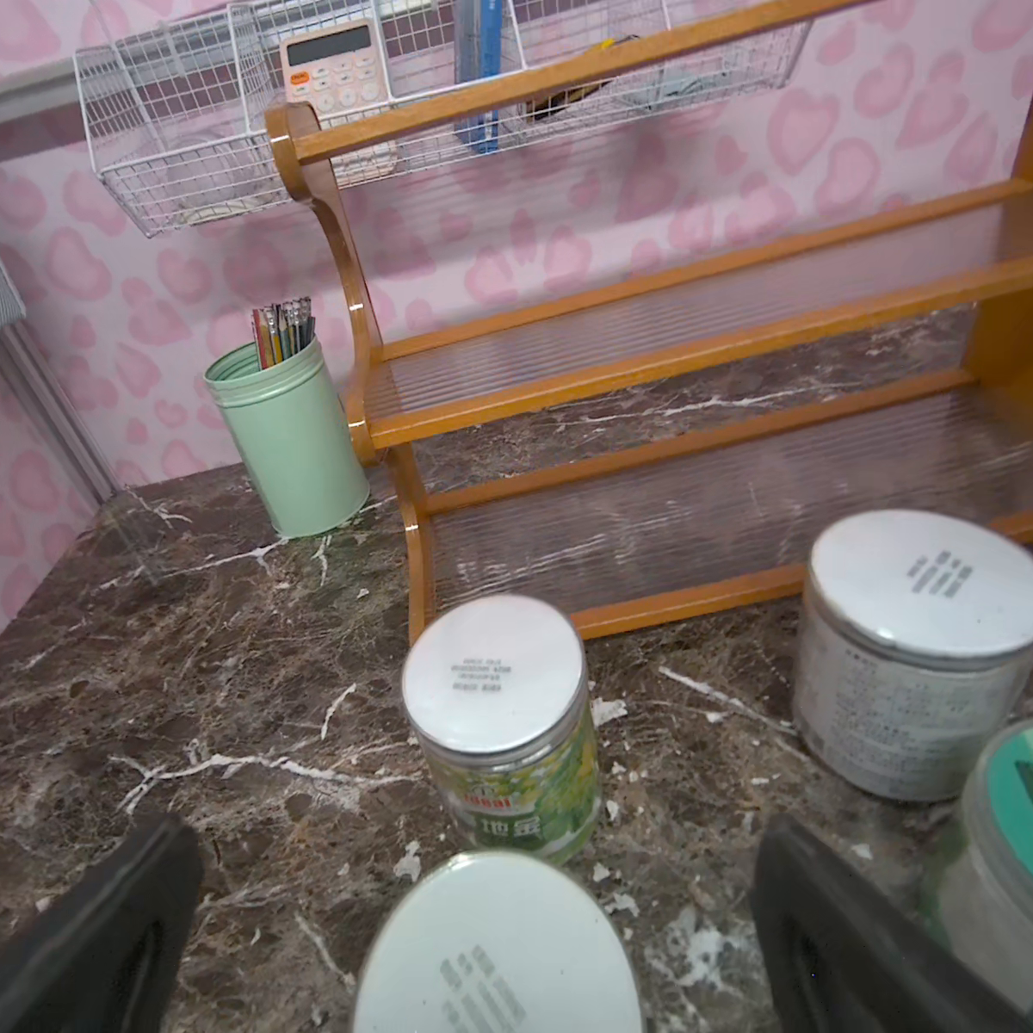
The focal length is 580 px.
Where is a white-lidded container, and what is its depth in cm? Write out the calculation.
Pixel: (497, 949)
Edges: (374, 941), (621, 941)
Size in the image = 621 - 374 = 247 px
Actual size ≈ 7.2 cm
Depth = focal length · actual size / size in the image = 580 · 7.2 / 247 = 16.9 cm
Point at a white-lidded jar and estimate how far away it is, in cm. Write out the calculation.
Pixel: (927, 596)
Edges: (841, 775), (964, 521)
Size in the image = √((964 - 841)² + (775 - 521)²) = 282 px
Actual size ≈ 12.4 cm
Depth = focal length · actual size / size in the image = 580 · 12.4 / 282 = 25.5 cm
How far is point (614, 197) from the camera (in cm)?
61.3
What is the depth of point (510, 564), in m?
0.457
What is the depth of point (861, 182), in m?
0.624
